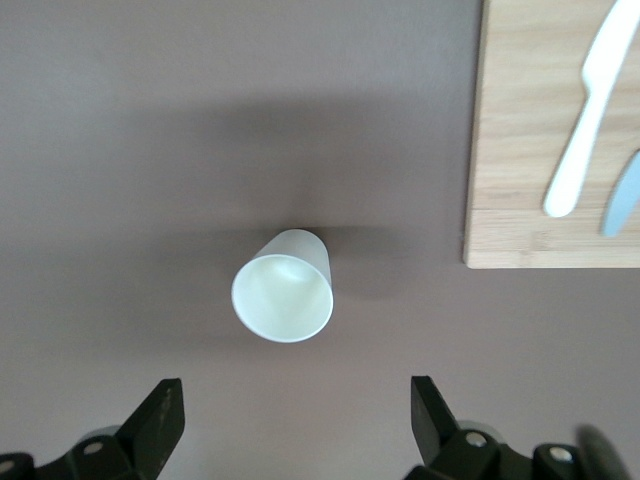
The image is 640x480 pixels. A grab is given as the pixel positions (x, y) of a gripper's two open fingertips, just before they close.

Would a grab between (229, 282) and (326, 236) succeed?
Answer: Yes

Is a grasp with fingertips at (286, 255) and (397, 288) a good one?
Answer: No

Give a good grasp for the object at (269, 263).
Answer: [[237, 258], [342, 294]]

